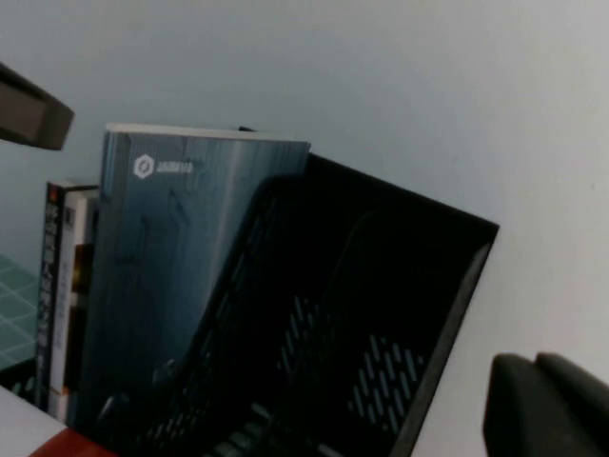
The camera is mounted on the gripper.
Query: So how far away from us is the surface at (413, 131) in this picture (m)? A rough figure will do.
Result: 0.46
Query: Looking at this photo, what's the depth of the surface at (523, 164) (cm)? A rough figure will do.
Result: 43
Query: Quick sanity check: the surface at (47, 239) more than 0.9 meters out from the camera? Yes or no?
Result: No
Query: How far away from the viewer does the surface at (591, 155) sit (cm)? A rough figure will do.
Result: 41
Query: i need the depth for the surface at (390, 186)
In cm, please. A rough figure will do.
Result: 47
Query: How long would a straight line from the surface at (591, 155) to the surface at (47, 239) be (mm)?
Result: 370
